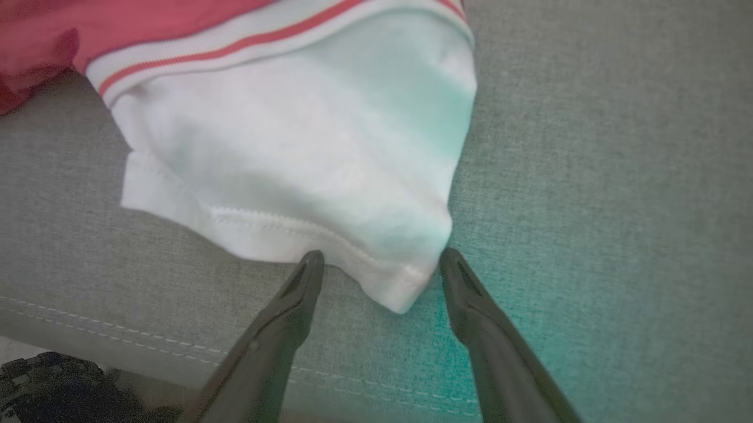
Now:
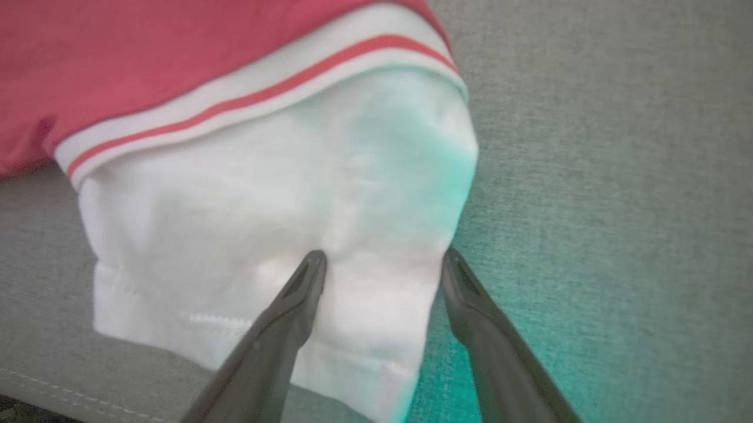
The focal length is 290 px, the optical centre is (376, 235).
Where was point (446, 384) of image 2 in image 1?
hidden
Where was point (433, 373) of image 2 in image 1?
hidden
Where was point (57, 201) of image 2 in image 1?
[101, 138]
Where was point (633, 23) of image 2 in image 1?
out of view
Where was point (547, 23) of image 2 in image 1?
out of view
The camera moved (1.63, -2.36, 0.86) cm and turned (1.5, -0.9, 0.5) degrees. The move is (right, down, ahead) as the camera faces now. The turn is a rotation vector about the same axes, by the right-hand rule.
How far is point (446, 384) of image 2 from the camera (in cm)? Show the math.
Same point in image 1: hidden, so can't triangulate
Depth by eye: about 9.7 cm
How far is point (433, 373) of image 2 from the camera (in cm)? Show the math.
Same point in image 1: hidden, so can't triangulate
Depth by eye: about 9.7 cm
